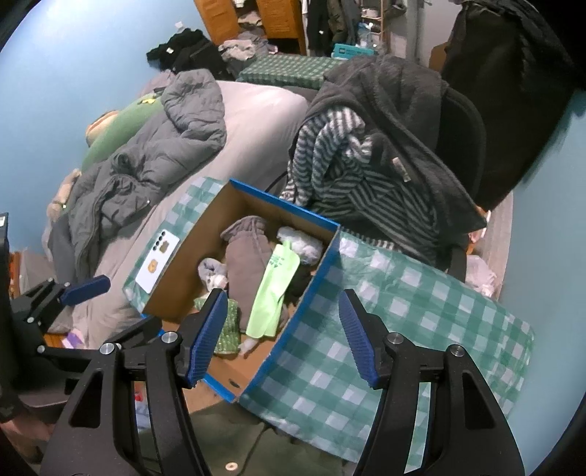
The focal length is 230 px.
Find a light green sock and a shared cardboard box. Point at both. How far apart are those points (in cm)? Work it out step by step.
Light green sock: at (284, 261), depth ≈ 39.1 cm
Shared cardboard box: at (169, 301), depth ≈ 38.4 cm
Difference across the image ≈ 23.4 cm
Depth difference = 39.1 - 38.4 = 0.7 cm
Straight-line distance = sqrt(difference across the image^2 + depth difference^2) = sqrt(23.4^2 + 0.7^2) = 23.4 cm
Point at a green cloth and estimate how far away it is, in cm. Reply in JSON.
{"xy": [135, 114], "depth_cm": 107.0}
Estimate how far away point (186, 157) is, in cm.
86.2
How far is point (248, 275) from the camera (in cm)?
38.5
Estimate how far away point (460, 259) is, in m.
0.42
